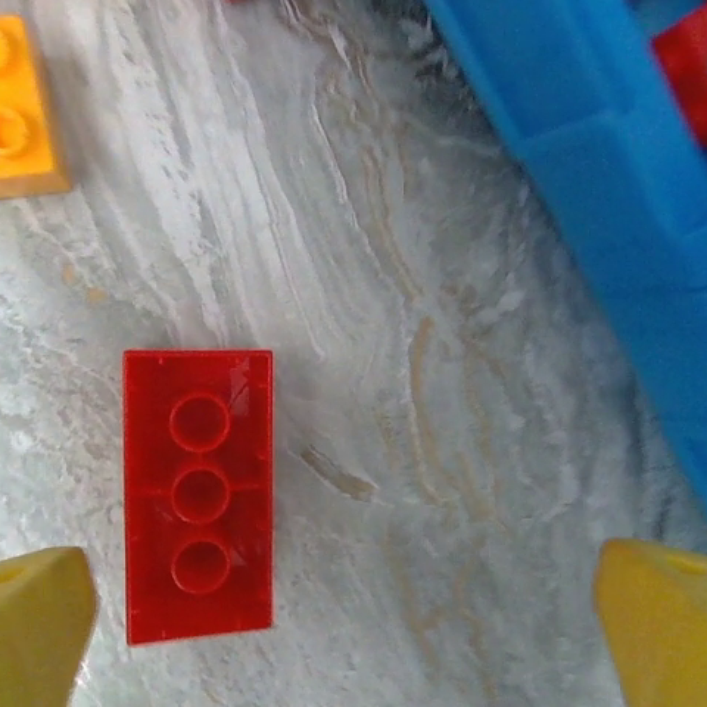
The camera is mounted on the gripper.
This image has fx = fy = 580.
Operator: Where does the red lego at column 198, row 405 sit laterally compared with the fingertips (cm)? Just the number. Use signs: + is right.
Robot: -3
Operator: Give the along-axis distance from the fingertip plane to the red lego at column 198, row 405. Give it in cm. Just the number.
Robot: 4
